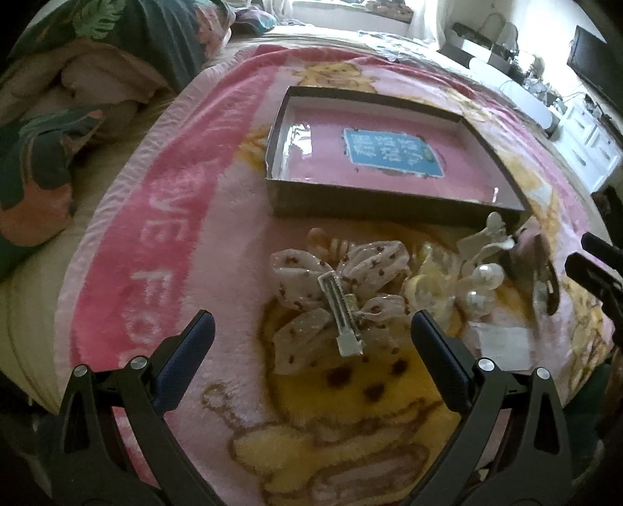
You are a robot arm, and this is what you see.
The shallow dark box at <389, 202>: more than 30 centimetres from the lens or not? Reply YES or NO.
NO
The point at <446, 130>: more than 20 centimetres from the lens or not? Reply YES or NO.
YES
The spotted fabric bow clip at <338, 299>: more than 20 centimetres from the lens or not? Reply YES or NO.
NO
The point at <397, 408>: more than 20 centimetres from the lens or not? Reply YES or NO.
NO
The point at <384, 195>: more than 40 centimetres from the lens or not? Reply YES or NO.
NO
